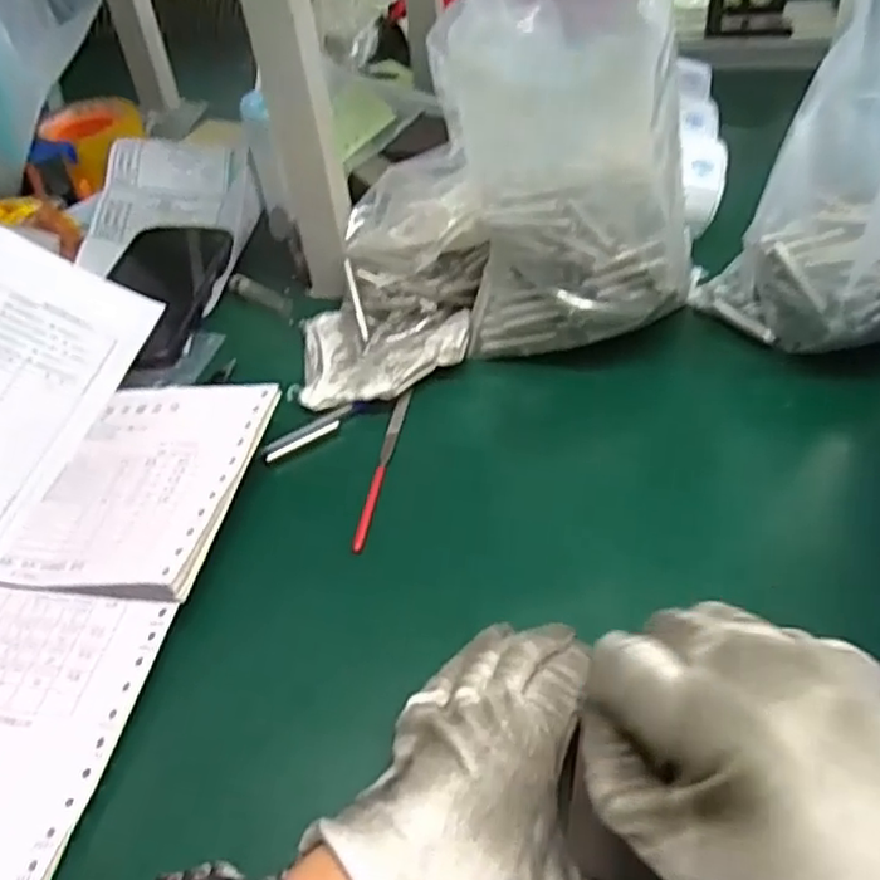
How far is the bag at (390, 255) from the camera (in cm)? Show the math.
Edge pixels: (426, 151), (370, 401)
Real span ~ 16.5 cm
Apparent span = sqrt((426 - 370)**2 + (401 - 151)**2) = 256 px
Focal length ~ 800 px
Distance = focal length * real span / apparent span = 800 * 16.5 / 256 = 51.6 cm
